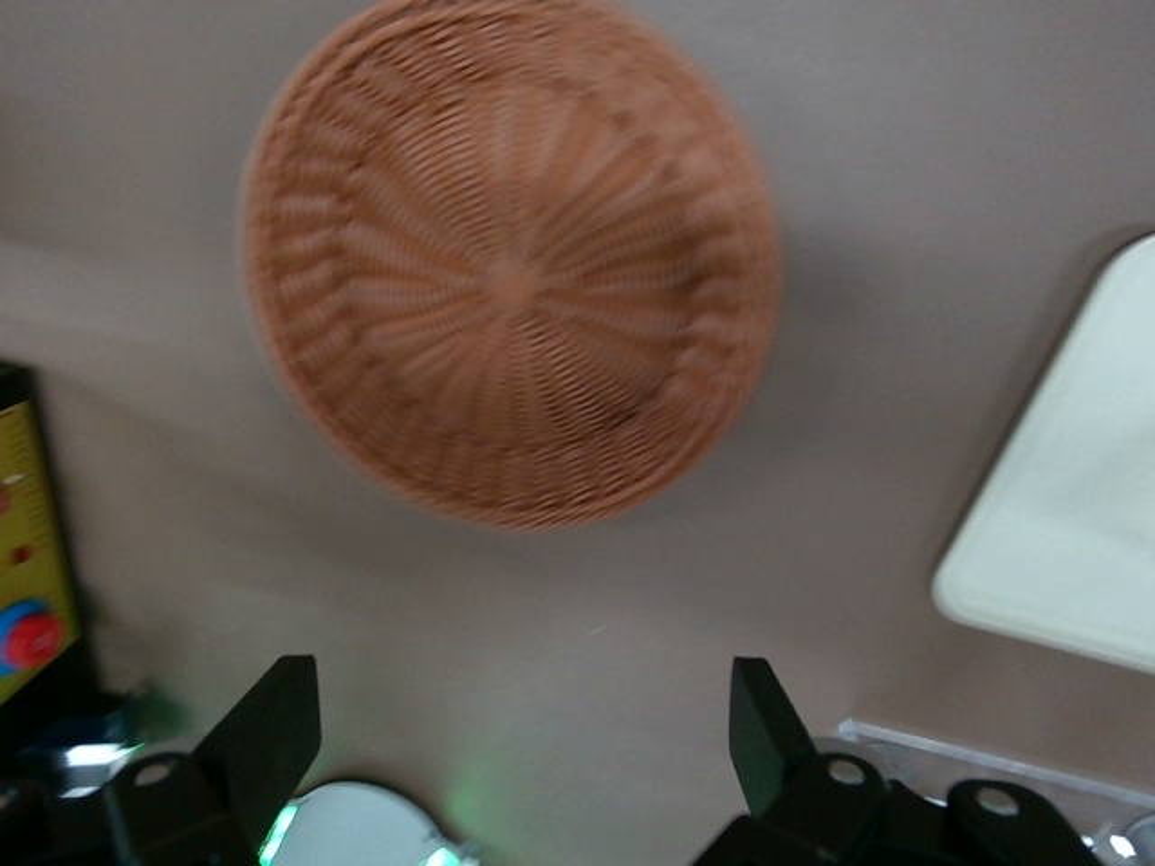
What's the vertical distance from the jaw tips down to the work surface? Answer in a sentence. The tips are 299mm up.
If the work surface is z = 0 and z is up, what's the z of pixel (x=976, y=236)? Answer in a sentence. Its height is 0mm.
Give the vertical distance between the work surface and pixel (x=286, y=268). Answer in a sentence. It's 42mm up.
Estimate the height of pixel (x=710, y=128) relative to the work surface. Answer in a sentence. Its height is 44mm.
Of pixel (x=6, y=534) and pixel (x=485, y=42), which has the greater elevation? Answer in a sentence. Pixel (x=6, y=534) is higher.
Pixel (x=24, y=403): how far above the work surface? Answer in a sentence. Its height is 17mm.
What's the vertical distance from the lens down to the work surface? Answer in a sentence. The camera is at 421mm.
